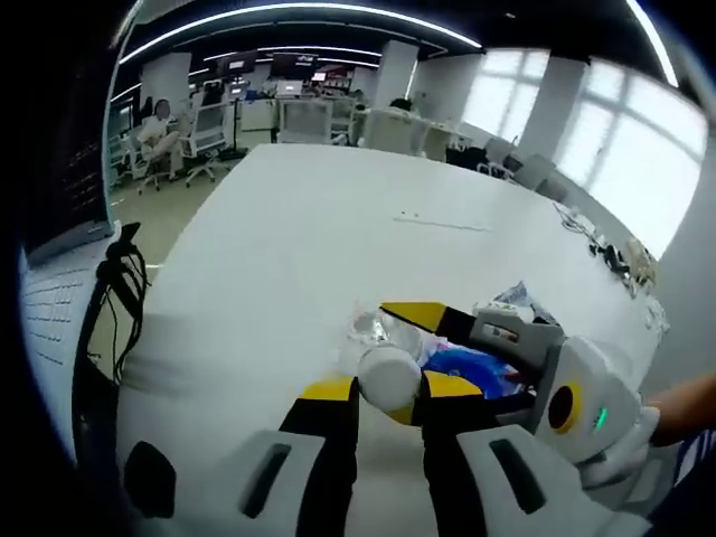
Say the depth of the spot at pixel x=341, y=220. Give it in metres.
The depth is 0.46 metres.

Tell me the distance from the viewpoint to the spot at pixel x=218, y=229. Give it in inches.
Around 14 inches.

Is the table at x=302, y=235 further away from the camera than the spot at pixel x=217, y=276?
Yes

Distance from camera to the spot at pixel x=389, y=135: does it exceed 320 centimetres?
No

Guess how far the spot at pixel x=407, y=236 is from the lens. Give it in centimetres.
The depth is 47 centimetres.

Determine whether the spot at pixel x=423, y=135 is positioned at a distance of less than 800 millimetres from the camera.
No

